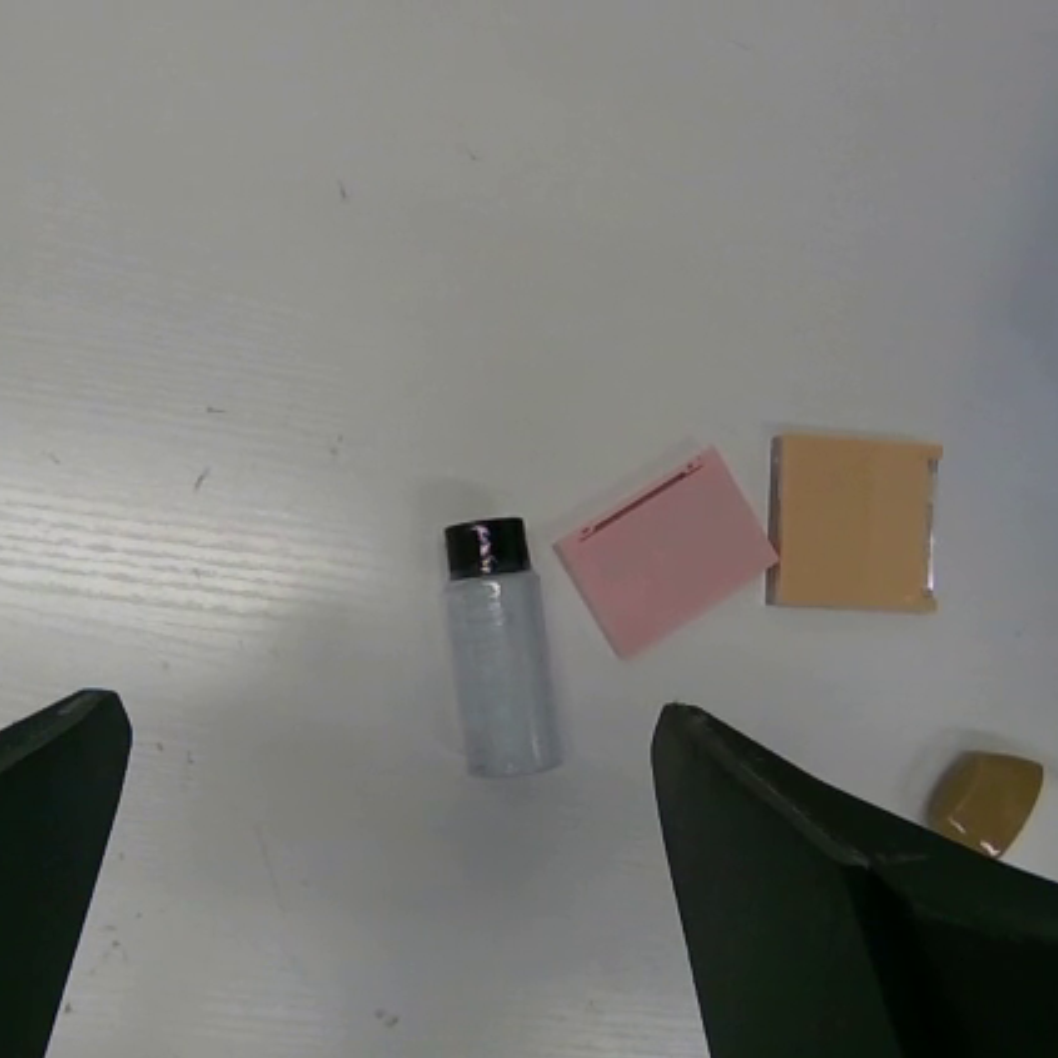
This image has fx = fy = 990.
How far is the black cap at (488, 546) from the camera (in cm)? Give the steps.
Physical span ≈ 2.7 cm
Edges: (449, 553), (526, 541)
Span in the image = √((526 − 449)² + (553 − 541)²) = 78 px
Distance from the camera = focal length × physical span ÷ span in the image = 990 × 2.7 ÷ 78 = 34.3 cm
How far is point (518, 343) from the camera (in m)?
0.373
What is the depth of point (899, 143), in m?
0.395
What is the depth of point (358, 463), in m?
0.365
